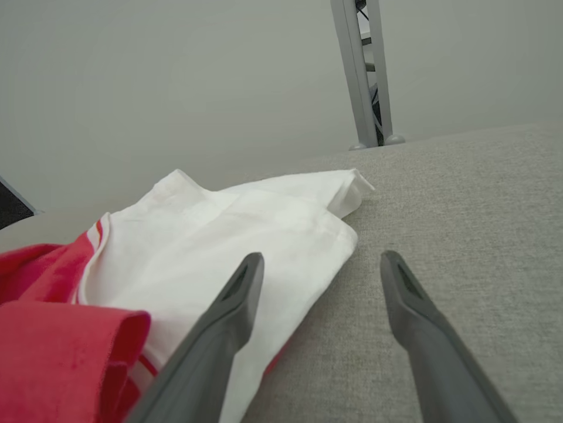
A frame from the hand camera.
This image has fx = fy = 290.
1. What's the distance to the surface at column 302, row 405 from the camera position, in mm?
Maybe 103 mm.
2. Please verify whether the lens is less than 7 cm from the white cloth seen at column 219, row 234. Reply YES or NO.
NO
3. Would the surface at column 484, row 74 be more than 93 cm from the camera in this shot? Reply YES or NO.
NO
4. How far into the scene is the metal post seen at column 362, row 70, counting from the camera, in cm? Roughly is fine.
I'd say 49 cm.
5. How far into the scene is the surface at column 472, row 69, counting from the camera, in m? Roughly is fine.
That's 0.44 m.
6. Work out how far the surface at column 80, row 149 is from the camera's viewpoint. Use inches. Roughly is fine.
30 in or so.
